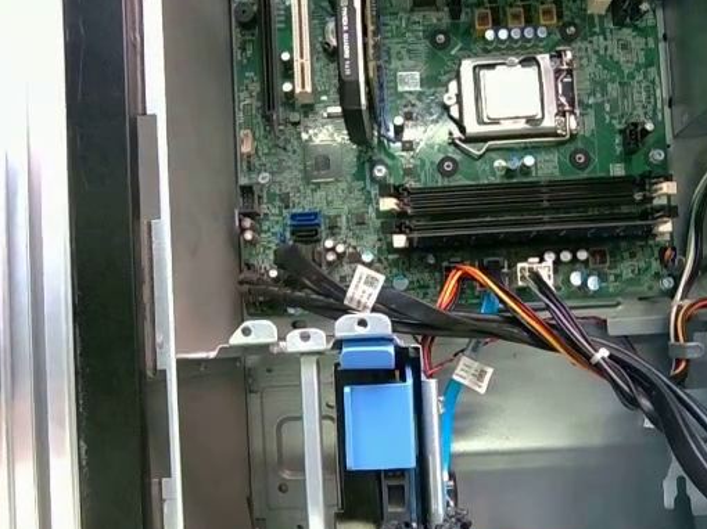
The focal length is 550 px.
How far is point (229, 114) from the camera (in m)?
0.310
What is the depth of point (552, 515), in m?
0.322
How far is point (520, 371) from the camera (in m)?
0.325
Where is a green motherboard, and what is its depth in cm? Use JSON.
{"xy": [300, 165], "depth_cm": 31.4}
